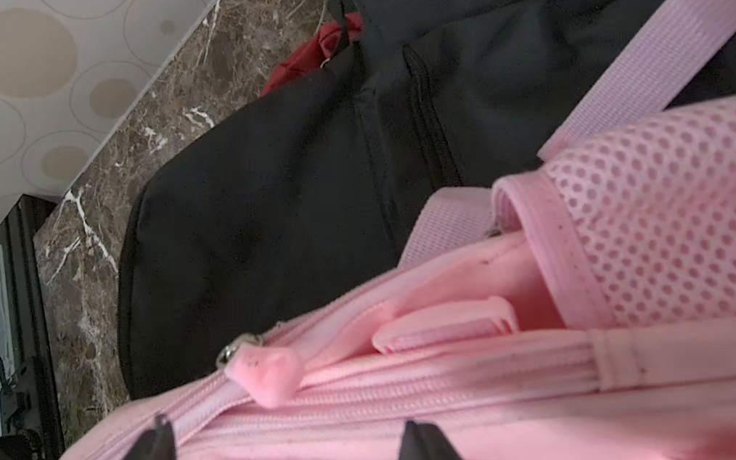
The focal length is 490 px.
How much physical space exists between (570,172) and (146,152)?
450 mm

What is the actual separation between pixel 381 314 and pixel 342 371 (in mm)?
17

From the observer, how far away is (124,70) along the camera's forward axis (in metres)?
0.535

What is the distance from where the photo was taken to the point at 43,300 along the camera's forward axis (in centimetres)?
51.4

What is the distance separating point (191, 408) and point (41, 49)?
1.633ft

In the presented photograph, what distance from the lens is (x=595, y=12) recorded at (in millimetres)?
238

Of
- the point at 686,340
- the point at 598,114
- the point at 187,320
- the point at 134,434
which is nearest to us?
the point at 686,340

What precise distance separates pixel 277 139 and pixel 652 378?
0.208m

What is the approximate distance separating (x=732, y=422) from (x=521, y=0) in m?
0.197

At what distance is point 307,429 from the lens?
136mm

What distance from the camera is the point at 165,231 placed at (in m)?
0.280

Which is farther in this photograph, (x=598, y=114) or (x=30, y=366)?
(x=30, y=366)

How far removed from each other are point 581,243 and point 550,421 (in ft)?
0.125

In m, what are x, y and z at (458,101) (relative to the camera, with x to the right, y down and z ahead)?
(0.045, -0.063, 0.259)

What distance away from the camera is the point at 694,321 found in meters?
0.116

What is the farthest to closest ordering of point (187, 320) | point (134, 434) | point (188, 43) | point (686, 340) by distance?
point (188, 43)
point (187, 320)
point (134, 434)
point (686, 340)

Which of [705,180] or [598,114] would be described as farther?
[598,114]

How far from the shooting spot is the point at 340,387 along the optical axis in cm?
13.0

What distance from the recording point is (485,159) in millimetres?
249

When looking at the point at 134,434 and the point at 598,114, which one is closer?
the point at 134,434

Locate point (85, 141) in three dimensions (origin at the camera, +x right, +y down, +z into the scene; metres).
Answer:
(-0.369, -0.107, 0.576)

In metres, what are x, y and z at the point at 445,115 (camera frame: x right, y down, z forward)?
(0.038, -0.057, 0.261)

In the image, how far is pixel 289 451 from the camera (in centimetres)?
14.1
